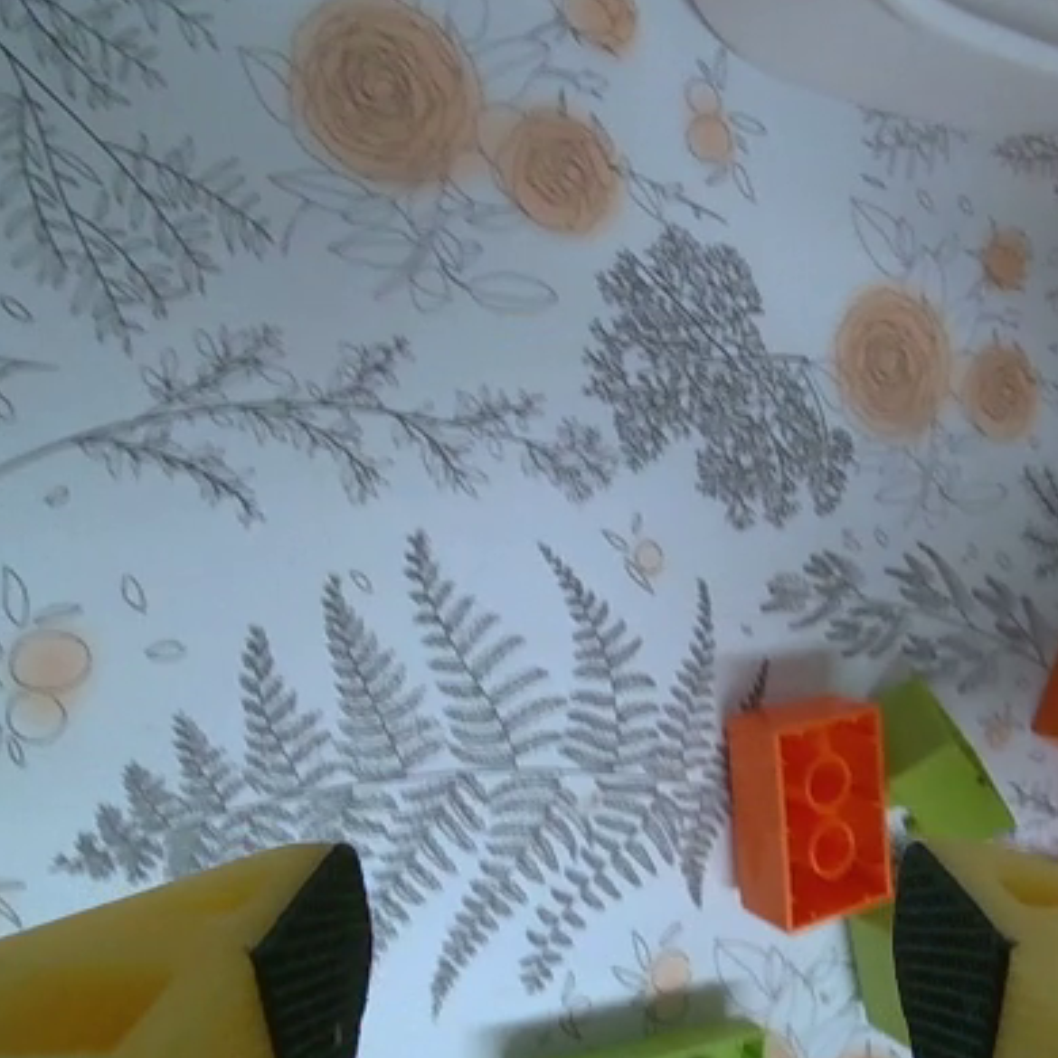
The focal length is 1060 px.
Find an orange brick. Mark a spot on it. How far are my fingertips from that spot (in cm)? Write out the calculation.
Where the fingertips would meet: at (631, 890), depth ≈ 9.4 cm
Orange brick: at (807, 807), depth ≈ 24.7 cm
Forward = object depth - fingertip depth = 24.7 - 9.4 = 15.3 cm
Right of the fingertips ≈ 4.4 cm
Down from the fingertips ≈ 3.7 cm
Straight-line distance = √(forward² + right² + down²) = √(15.3² + 4.4² + 3.7²) = 16.3 cm
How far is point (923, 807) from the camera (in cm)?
25.3
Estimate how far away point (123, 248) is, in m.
0.195
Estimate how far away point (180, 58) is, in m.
0.199
